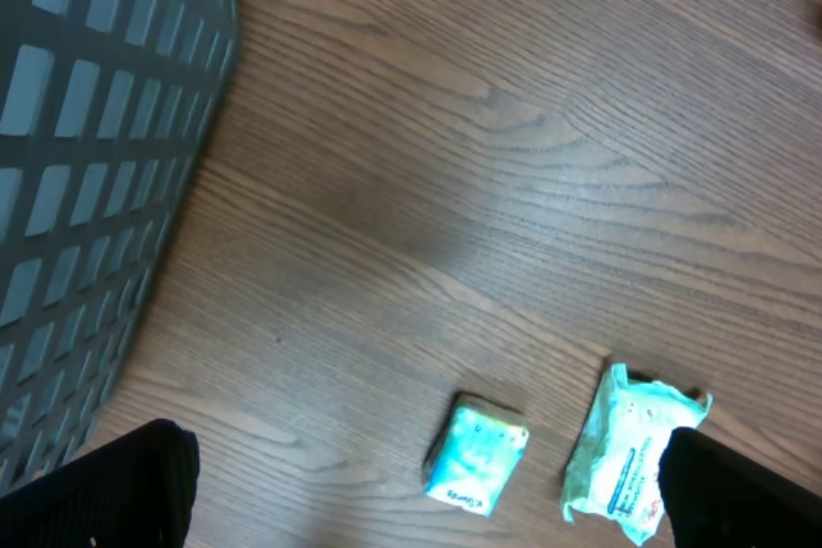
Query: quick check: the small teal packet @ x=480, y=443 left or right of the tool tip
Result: Right
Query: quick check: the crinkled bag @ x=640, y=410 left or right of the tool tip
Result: Right
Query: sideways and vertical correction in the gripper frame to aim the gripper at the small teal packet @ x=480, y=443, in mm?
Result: Right 39 millimetres, down 179 millimetres
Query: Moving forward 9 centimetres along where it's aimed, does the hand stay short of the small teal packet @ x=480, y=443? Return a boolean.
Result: True
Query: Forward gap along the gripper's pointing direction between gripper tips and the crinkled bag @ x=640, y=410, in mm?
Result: 190 millimetres
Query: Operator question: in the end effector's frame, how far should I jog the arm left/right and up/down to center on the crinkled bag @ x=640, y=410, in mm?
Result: Right 147 millimetres, down 158 millimetres
